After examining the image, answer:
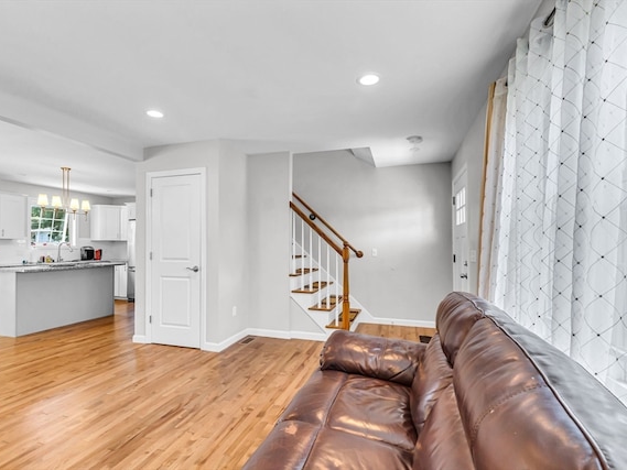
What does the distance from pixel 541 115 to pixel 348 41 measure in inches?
44.1

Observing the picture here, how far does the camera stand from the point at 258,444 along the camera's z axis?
202cm

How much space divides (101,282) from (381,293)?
4503 mm

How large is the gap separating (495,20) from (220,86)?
182 cm

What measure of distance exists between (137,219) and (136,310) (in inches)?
44.6

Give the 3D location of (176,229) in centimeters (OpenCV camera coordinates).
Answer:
(-164, -7, 394)

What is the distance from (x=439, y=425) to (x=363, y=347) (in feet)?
3.11

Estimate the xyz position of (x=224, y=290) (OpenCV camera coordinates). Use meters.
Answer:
(-1.04, 0.64, 3.85)

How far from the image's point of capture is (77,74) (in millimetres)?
2313

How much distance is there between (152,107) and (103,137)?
1039 mm

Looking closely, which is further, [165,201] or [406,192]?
[406,192]

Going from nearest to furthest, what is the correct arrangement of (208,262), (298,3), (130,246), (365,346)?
(298,3) → (365,346) → (208,262) → (130,246)

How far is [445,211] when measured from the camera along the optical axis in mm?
5045

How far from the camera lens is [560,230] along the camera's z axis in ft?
4.40

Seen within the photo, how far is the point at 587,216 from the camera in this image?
116 cm

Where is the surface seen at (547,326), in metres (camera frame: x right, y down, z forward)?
(1.02, 0.40, 1.50)

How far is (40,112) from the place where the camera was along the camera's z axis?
286 cm

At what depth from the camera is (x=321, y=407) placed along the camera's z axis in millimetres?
1497

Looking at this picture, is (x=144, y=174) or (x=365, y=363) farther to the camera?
(x=144, y=174)

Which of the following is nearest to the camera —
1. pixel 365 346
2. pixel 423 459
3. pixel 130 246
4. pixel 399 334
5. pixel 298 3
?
pixel 423 459

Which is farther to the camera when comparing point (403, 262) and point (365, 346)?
point (403, 262)

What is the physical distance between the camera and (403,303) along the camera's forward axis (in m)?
5.20

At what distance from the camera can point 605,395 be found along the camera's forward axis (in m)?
0.68
